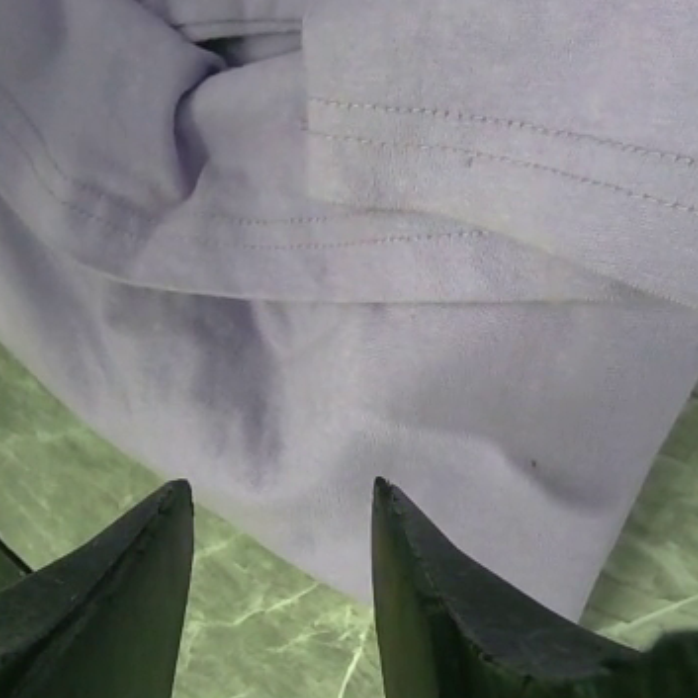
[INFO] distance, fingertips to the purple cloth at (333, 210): 2.6 in
